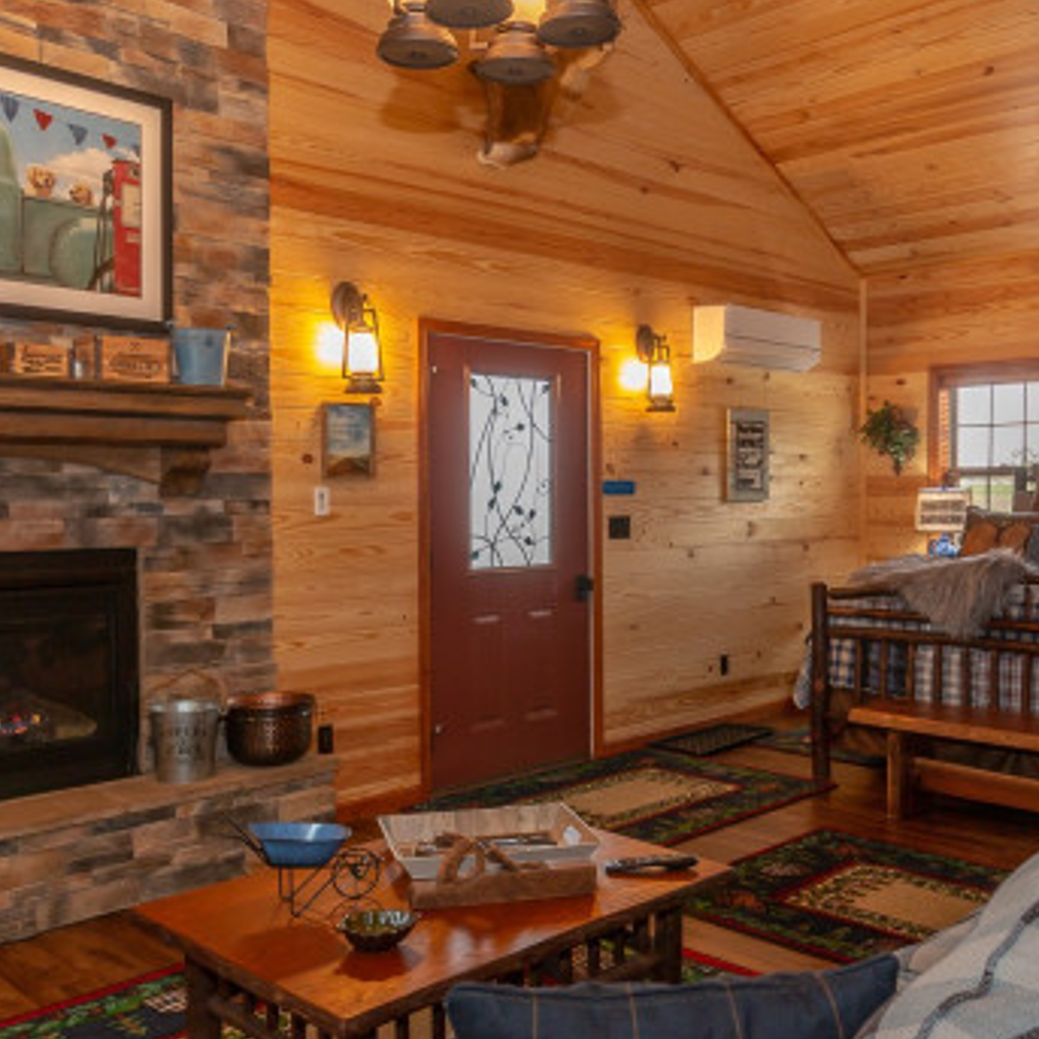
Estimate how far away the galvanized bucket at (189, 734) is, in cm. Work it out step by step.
Endpoints: (183, 696), (183, 784)
True size: about 29.4 cm
Size in pixels = 784 - 696 = 88 px
Focal length: about 1250 px
Distance = focal length * true size / size in pixels = 1250 * 29.4 / 88 = 417.6 cm
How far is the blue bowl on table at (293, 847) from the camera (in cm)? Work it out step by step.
Endpoints: (247, 833), (351, 833)
True size: about 21.4 cm
Size in pixels = 351 - 247 = 104 px
Distance = focal length * true size / size in pixels = 1250 * 21.4 / 104 = 257.2 cm
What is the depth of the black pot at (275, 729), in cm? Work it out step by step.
Endpoints: (222, 729), (316, 729)
True size: about 32.4 cm
Size in pixels = 316 - 222 = 94 px
Distance = focal length * true size / size in pixels = 1250 * 32.4 / 94 = 430.9 cm
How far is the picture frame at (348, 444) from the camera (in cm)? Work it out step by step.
Endpoints: (348, 402), (348, 476)
True size: about 29.3 cm
Size in pixels = 476 - 402 = 74 px
Distance = focal length * true size / size in pixels = 1250 * 29.3 / 74 = 494.9 cm
